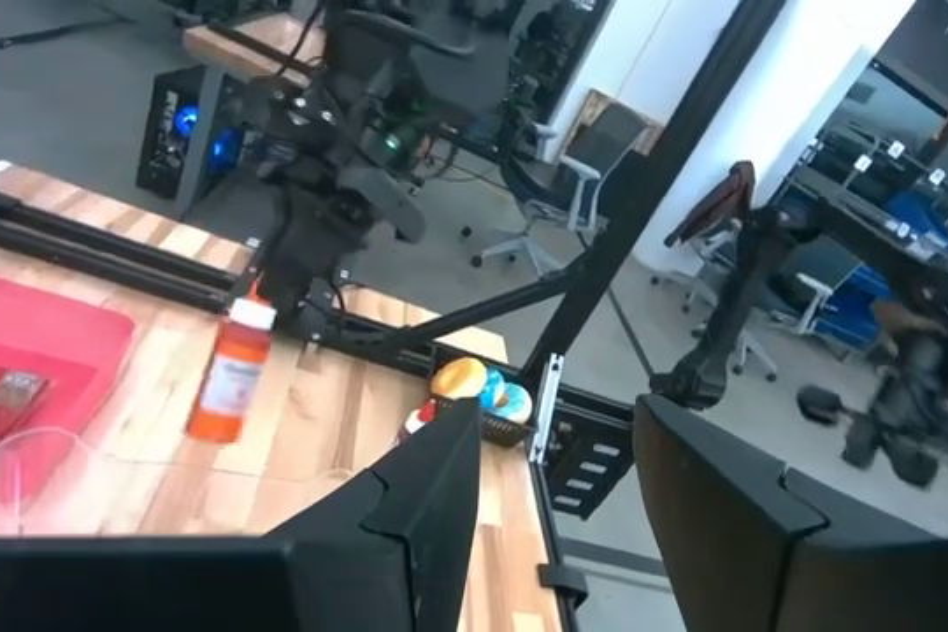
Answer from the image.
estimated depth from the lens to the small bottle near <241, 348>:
37.3 cm
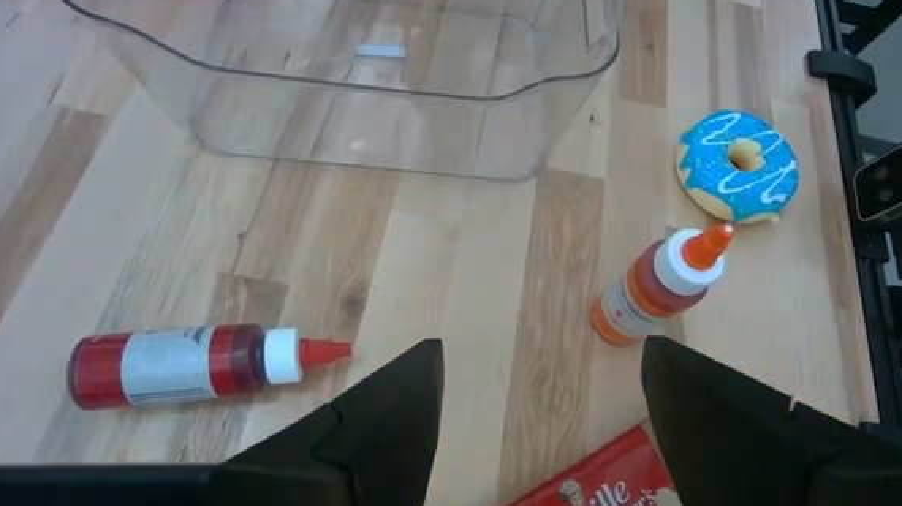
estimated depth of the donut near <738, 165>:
35.7 cm
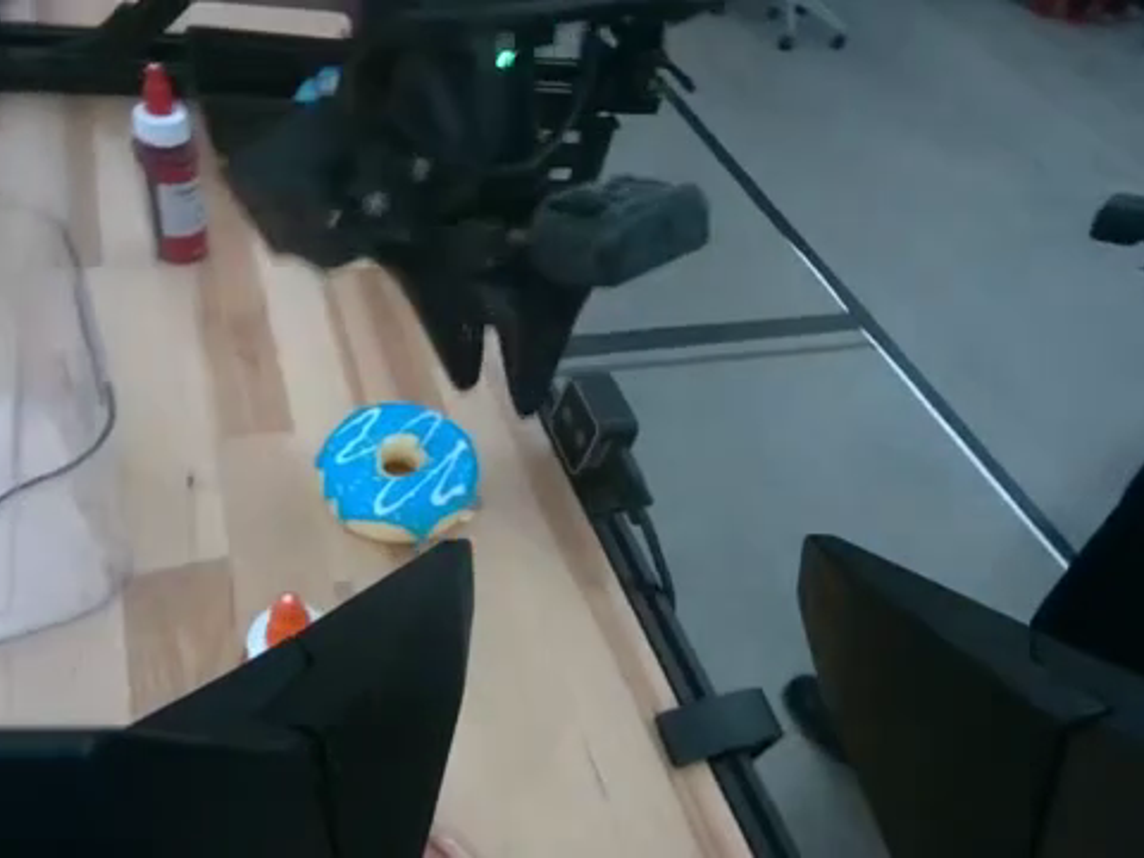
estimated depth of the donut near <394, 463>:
41.2 cm
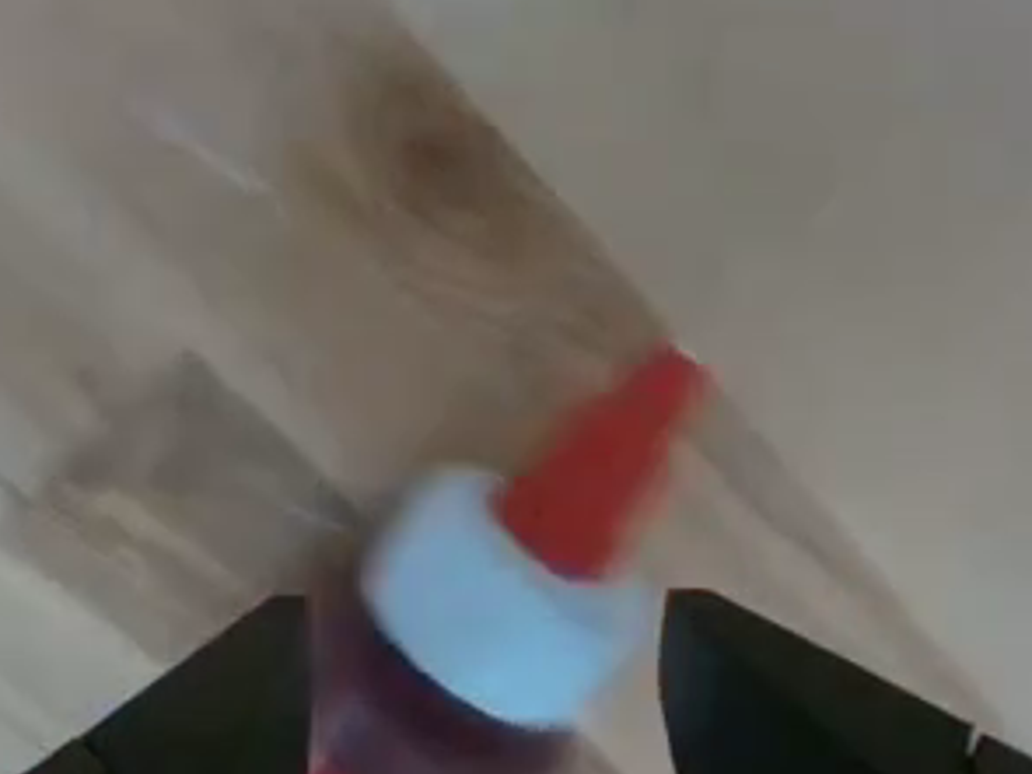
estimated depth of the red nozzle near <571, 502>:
12.6 cm
